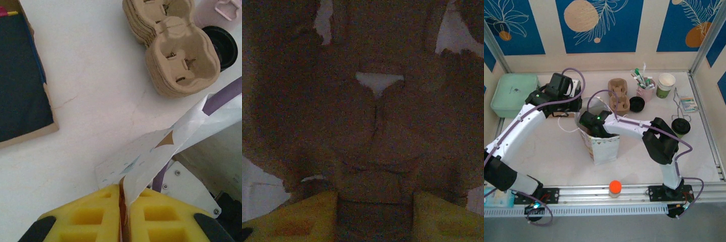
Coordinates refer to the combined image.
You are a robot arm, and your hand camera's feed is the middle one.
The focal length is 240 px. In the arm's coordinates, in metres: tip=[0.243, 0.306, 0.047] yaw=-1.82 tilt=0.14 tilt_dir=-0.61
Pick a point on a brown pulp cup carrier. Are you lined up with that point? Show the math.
Brown pulp cup carrier: at (373, 93)
Spot straight below the gripper: (375, 202)
Error right in the image ≈ 0.000 m
Error up in the image ≈ 0.037 m
Image right, in the arm's axes = (cos(yaw), sin(yaw)) = (cos(-1.82), sin(-1.82)) = (-0.247, -0.969)
Image up, in the arm's axes = (-sin(yaw), cos(yaw)) = (0.969, -0.247)
Move = error right * image right + error up * image up = 0.000 * (-0.247, -0.969) + 0.037 * (0.969, -0.247) = (0.036, -0.009) m
Goal = tip + move = (0.243, 0.306) + (0.036, -0.009) = (0.279, 0.297) m
Length of the move = sqrt(0.036^2 + (-0.009)^2) = 0.037 m
Lined up (within 0.02 m)? 0.037 >= 0.02, so no
